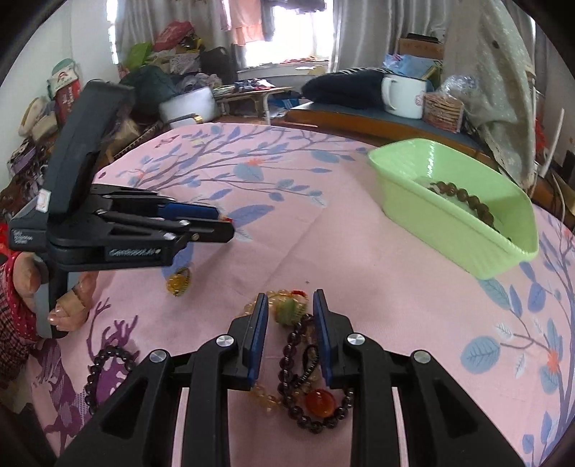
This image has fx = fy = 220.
What is the depth value of the green tray at pixel column 467, row 230? Round it.
12 cm
Looking at this photo, what's the depth of the point at column 265, row 350? Round it.
12 cm
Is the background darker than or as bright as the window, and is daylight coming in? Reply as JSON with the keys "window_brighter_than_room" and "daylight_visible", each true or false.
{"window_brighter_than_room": true, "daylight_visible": true}
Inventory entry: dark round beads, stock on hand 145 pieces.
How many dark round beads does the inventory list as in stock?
145 pieces
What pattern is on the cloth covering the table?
The cloth has a pattern of leaves and branches, mostly in blue and purple.
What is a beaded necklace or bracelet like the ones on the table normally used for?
It is normally worn as jewellery around the neck or wrist.
What's the camera's distance to the green charm at pixel column 289, row 311? Round it.
13 cm
